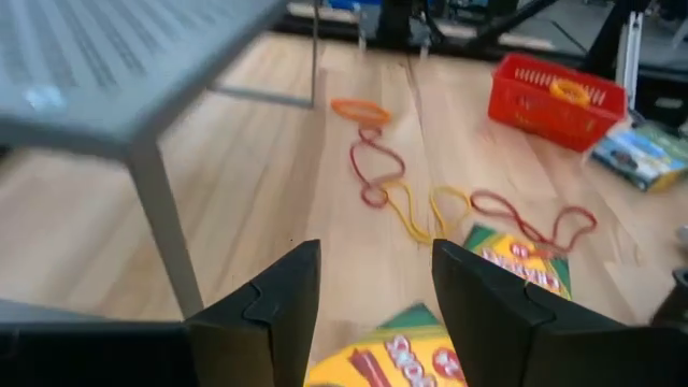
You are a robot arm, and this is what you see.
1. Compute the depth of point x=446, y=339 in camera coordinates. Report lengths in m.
About 0.200 m
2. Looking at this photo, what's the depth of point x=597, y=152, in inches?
About 16.3 in
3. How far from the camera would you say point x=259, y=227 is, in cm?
About 28.5 cm
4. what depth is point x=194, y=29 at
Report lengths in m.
About 0.165 m
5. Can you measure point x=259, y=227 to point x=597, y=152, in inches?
About 15.8 in
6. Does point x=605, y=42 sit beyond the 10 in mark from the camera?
Yes
